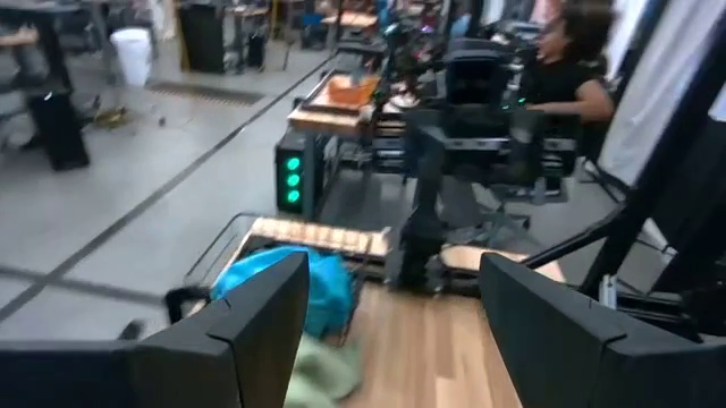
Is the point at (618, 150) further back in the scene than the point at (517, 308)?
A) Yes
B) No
A) Yes
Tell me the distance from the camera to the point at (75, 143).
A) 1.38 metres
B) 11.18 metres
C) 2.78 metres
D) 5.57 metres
C) 2.78 metres
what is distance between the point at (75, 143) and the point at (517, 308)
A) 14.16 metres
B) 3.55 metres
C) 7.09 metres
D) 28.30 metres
B) 3.55 metres
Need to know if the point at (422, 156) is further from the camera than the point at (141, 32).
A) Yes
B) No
B) No
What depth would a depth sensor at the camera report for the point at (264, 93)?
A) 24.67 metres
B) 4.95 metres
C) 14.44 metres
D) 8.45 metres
B) 4.95 metres
